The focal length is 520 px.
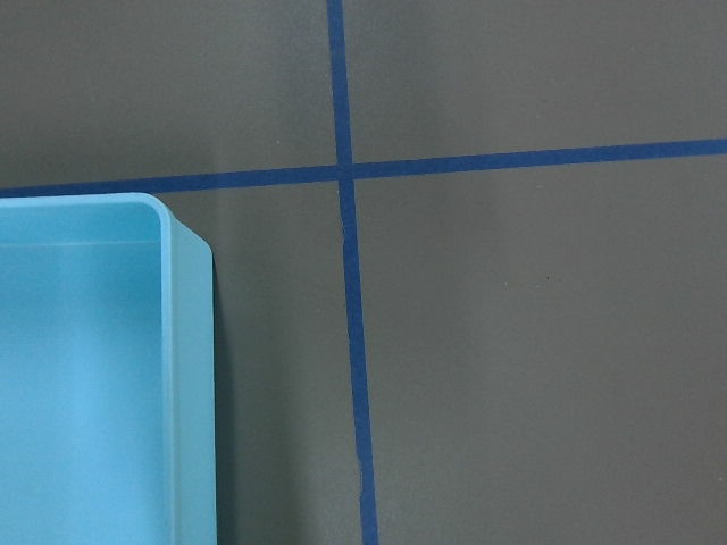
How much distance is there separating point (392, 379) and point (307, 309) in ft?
0.238

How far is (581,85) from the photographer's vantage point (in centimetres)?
35.4

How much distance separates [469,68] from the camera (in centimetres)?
35.3

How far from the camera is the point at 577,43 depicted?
13.99 inches

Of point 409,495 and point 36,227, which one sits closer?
point 36,227

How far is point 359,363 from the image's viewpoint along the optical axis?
0.343m

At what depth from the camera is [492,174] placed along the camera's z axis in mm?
350

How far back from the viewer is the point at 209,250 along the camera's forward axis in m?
0.326

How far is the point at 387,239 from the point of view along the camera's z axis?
0.347 meters

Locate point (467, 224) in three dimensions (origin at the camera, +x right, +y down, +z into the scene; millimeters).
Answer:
(69, -31, 349)

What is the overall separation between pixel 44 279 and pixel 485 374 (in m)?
0.294

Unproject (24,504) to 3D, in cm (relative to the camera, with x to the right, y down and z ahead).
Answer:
(-21.6, 14.9, 33.2)

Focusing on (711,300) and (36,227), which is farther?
(711,300)

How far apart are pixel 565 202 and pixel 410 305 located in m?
0.124

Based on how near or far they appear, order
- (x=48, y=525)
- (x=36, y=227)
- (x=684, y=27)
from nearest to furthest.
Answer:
(x=36, y=227)
(x=48, y=525)
(x=684, y=27)

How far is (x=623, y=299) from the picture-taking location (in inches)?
13.69

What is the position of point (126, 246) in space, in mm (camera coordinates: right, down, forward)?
(-155, -15, 342)

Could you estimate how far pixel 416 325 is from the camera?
0.345 m

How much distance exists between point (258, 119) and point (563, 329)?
0.808ft

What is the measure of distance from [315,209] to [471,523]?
0.752 ft

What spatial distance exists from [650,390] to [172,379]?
0.298 meters

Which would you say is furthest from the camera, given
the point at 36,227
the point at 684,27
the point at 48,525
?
the point at 684,27

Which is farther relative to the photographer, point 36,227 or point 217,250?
point 217,250
